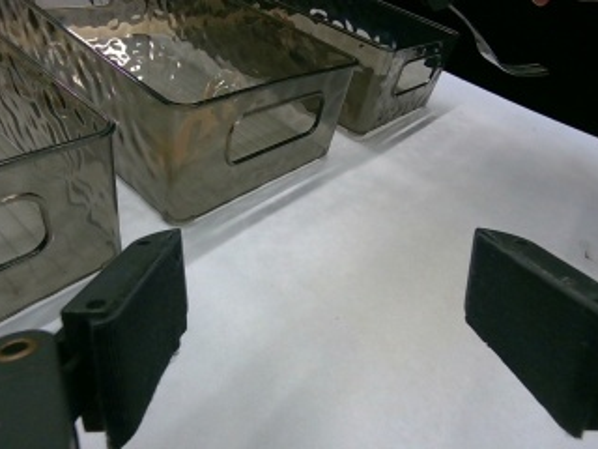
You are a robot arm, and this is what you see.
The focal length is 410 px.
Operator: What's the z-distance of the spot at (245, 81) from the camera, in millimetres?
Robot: 361
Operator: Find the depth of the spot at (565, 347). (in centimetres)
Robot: 7.2
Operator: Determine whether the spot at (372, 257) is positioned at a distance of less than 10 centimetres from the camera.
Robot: no
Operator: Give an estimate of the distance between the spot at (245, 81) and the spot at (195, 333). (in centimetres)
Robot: 25.0
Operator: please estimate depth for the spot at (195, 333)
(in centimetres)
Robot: 18.7
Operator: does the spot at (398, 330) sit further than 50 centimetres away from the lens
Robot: no
